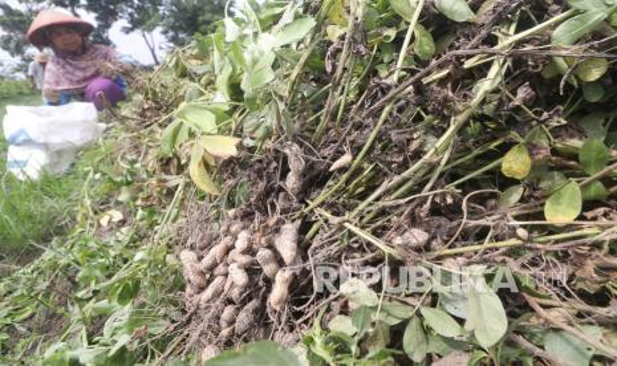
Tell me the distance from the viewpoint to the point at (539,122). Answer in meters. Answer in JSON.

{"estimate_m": 1.89}

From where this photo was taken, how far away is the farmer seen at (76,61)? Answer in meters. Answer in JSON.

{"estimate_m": 4.22}

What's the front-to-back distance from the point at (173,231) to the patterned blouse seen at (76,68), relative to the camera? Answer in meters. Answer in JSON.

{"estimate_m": 2.03}

